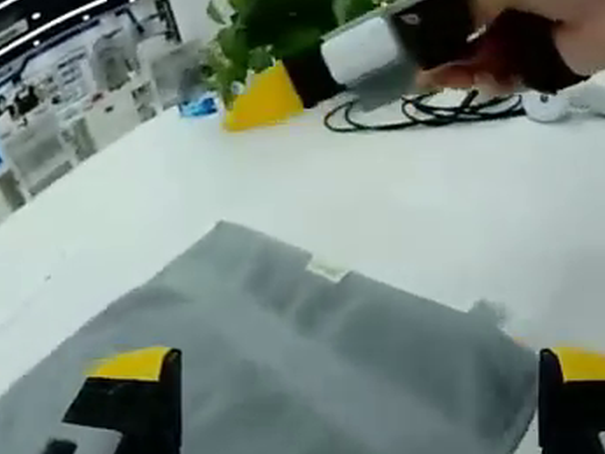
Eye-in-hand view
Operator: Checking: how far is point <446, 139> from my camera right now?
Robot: Estimated at 40.6 centimeters.
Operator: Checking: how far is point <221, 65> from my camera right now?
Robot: Estimated at 63.0 centimeters.
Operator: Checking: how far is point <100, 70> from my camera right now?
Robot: Estimated at 281.0 centimeters.
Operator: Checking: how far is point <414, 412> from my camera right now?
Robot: Estimated at 17.9 centimeters.
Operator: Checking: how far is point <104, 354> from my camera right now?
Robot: Estimated at 29.4 centimeters.
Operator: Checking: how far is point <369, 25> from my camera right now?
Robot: Estimated at 13.4 centimeters.
